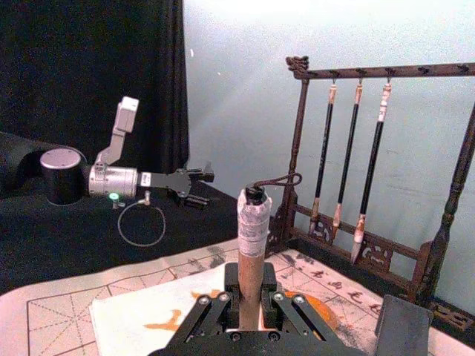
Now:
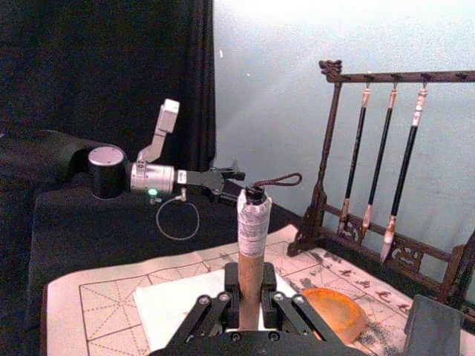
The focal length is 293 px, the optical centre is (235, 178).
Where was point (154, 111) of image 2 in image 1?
hidden
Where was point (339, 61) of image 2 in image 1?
[306, 57]
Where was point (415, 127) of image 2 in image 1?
[381, 123]
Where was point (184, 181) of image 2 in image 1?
[148, 183]
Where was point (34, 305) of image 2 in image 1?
out of view
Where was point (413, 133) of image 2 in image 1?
[379, 129]
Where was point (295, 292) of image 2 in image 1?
hidden
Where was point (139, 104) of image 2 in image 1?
[105, 105]
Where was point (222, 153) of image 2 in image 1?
[195, 155]
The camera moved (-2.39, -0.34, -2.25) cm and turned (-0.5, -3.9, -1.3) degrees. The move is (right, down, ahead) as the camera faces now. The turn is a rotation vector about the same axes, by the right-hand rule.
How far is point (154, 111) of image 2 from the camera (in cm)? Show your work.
Match in image 1: hidden, so can't triangulate
Depth by eye ≈ 106.0 cm
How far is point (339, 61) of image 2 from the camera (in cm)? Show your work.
Match in image 1: (306, 57)
Lens distortion: small
Without the rotation = (306, 57) rotated by (0.5, 3.9, 1.3) degrees = (331, 54)
Parallax in x = 331 - 339 = -8 px, too small to triangulate
Depth by eye ≈ 51.3 cm
